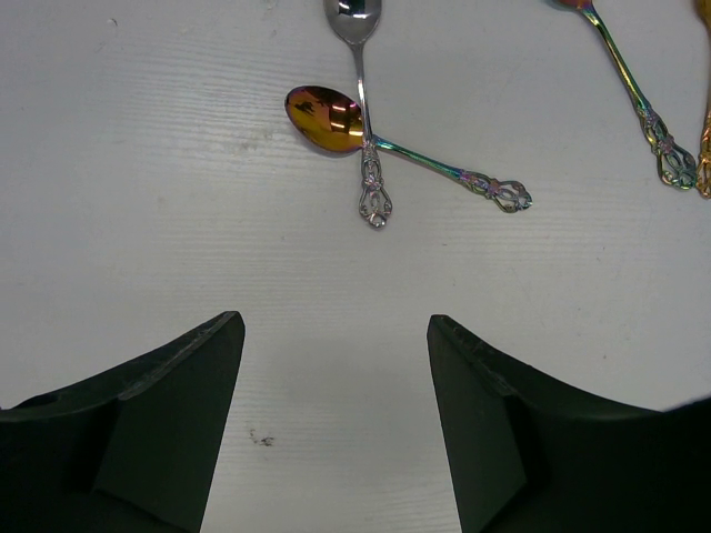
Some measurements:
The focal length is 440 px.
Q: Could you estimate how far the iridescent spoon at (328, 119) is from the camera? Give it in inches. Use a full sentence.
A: From where the picture was taken, the iridescent spoon at (328, 119) is about 9.7 in away.
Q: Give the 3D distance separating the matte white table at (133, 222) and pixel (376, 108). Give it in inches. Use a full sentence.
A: distance from the matte white table at (133, 222) to pixel (376, 108) is roughly 6.3 in
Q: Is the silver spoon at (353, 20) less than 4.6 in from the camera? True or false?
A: False
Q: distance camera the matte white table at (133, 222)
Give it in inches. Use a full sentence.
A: The camera is separated from the matte white table at (133, 222) by 10.1 in.
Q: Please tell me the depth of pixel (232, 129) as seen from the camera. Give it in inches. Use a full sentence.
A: From the look of it, pixel (232, 129) is 10.1 in from the camera.
